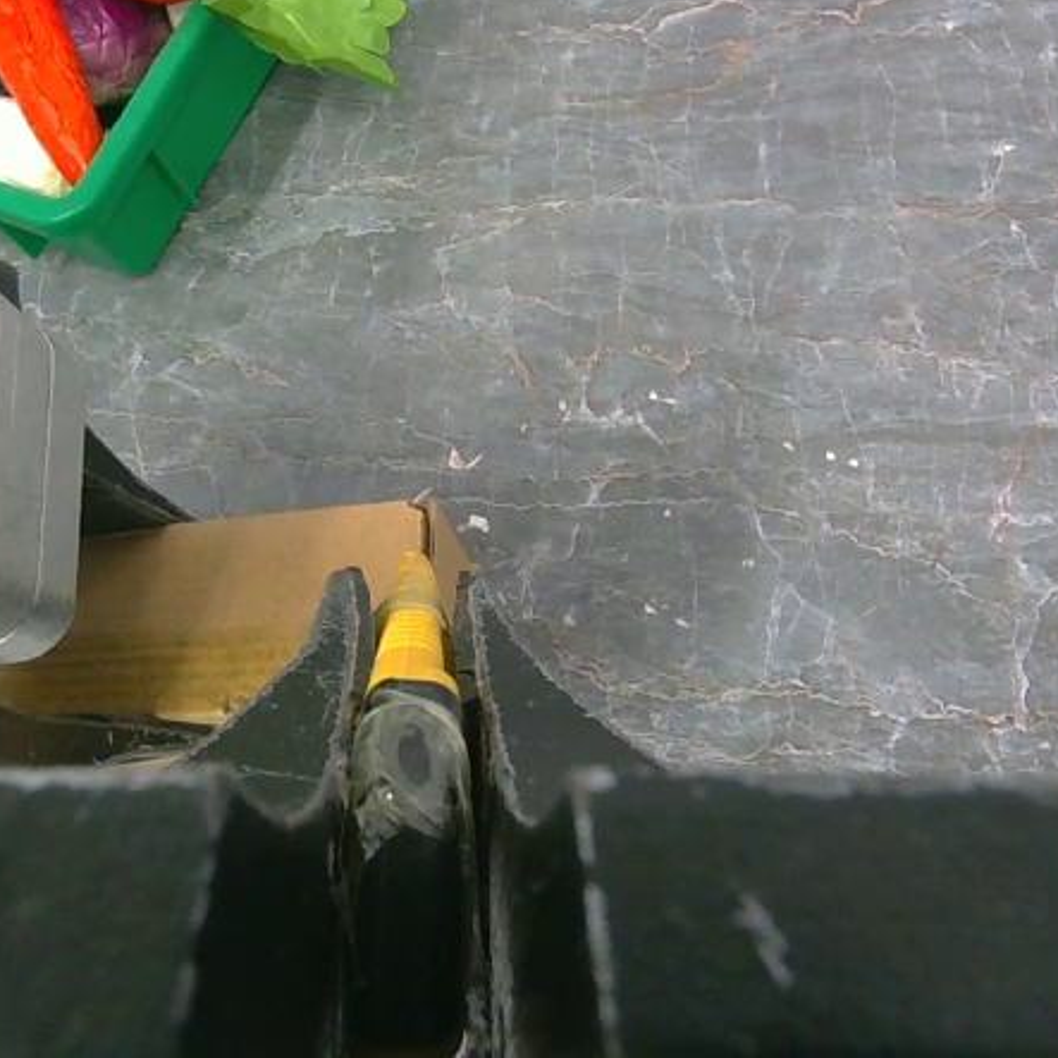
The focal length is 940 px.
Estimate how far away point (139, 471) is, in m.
0.361
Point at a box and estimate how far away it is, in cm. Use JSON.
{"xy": [194, 614], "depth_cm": 23.2}
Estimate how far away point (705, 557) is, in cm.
30.0
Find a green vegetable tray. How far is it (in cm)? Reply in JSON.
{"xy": [115, 220], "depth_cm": 35.7}
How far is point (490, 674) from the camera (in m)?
0.103
